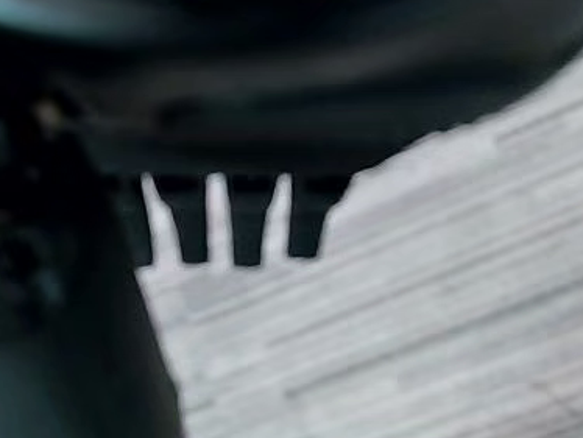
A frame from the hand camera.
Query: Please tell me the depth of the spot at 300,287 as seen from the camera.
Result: Depth: 24.8in.
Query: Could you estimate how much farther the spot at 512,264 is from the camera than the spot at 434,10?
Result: Looks like 22.2in.
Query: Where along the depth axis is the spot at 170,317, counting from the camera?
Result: Its depth is about 25.4in.
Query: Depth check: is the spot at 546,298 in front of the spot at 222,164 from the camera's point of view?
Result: No.
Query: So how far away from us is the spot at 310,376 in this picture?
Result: About 23.0in from the camera.
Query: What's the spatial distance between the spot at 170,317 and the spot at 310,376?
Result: roughly 8.4in
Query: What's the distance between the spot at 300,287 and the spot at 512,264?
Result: My estimate is 10.4in.
